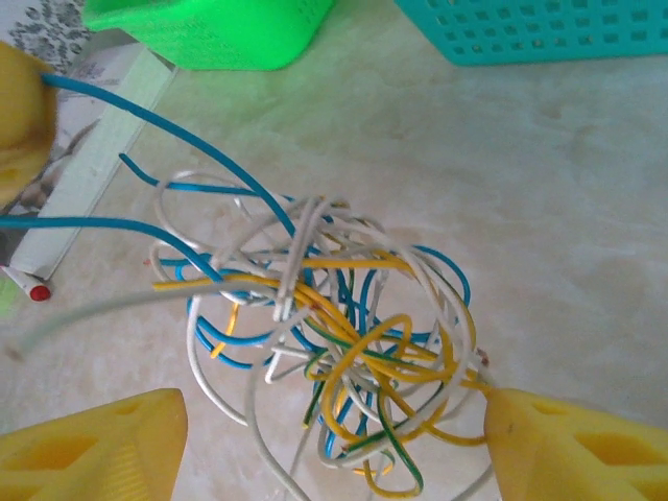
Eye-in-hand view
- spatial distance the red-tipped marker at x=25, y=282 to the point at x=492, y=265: 42.1 cm
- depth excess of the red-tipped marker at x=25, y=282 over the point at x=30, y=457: 32.4 cm
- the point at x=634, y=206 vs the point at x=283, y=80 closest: the point at x=634, y=206
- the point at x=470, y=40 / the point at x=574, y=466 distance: 22.0 cm
